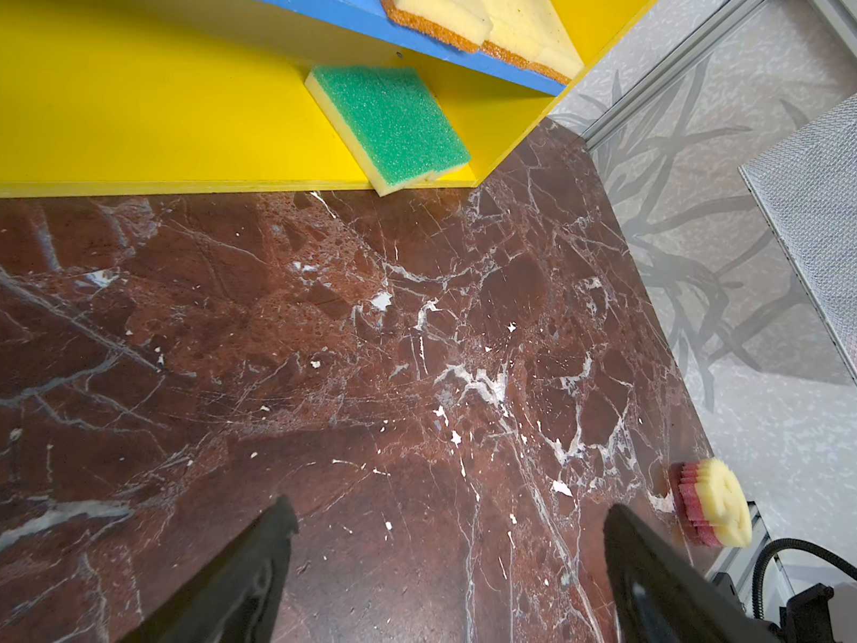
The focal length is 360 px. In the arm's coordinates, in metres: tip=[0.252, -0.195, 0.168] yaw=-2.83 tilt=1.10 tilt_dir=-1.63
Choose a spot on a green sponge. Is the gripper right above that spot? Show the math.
Green sponge: at (379, 105)
Spot straight below the gripper: (280, 536)
Error right in the picture ≈ 0.008 m
Error up in the picture ≈ 0.336 m
Picture right, in the arm's axes = (cos(yaw), sin(yaw)) = (cos(-2.83), sin(-2.83)) = (-0.952, -0.307)
Picture up, in the arm's axes = (-sin(yaw), cos(yaw)) = (0.307, -0.952)
Move = error right × picture right + error up × picture up = 0.008 × (-0.952, -0.307) + 0.336 × (0.307, -0.952) = (0.096, -0.322) m
Goal = tip + move = (0.252, -0.195) + (0.096, -0.322) = (0.348, -0.517) m
Length of the move = √(0.096² + (-0.322)²) = 0.336 m
Lined up (within 0.02 m)? 0.336 ≥ 0.02, so no
